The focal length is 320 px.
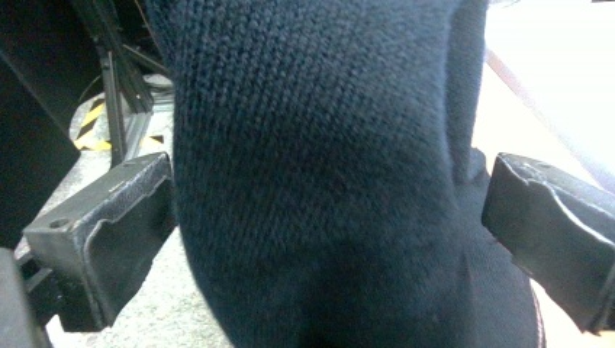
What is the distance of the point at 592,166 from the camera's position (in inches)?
11.52

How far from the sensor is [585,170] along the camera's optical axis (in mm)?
289

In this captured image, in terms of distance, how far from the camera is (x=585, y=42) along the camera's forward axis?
43.9cm

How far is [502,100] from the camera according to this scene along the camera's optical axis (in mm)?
355

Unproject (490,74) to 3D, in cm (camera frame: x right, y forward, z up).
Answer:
(22.8, 38.9, 12.4)

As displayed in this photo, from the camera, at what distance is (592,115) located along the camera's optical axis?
1.114ft

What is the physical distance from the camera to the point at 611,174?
286 millimetres

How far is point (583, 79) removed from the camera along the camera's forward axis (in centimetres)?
38.4

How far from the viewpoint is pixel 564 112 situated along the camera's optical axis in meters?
0.343

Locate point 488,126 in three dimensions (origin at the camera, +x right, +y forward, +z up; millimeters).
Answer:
(188, 326, 49)

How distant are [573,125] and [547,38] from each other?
0.196 m
